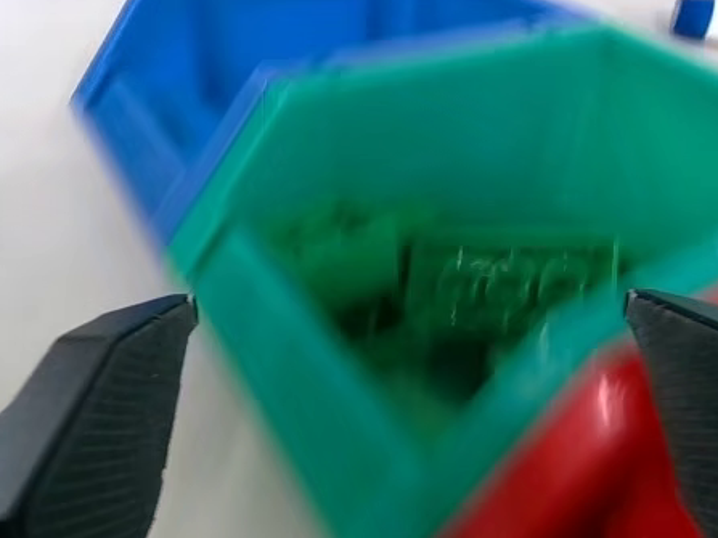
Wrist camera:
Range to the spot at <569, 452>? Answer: 9.7 cm.
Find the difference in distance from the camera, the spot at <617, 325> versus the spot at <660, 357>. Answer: 2.0 cm.
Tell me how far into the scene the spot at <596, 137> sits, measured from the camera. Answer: 23.4 cm.
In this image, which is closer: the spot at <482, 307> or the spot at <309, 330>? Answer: The spot at <309, 330>.
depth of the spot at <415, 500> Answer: 11.2 cm.
